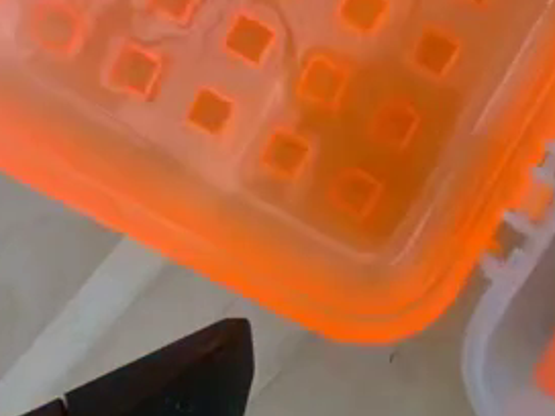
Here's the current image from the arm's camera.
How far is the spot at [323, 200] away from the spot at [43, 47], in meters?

approx. 0.069 meters

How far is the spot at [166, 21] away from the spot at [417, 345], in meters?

approx. 0.087 meters

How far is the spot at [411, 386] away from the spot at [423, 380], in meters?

approx. 0.003 meters

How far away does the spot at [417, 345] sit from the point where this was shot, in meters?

approx. 0.142 meters

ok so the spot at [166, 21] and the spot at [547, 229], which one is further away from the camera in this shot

the spot at [166, 21]

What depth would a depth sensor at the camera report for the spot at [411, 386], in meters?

approx. 0.143 meters

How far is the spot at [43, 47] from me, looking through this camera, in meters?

approx. 0.157 meters

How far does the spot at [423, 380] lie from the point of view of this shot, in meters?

approx. 0.142 meters

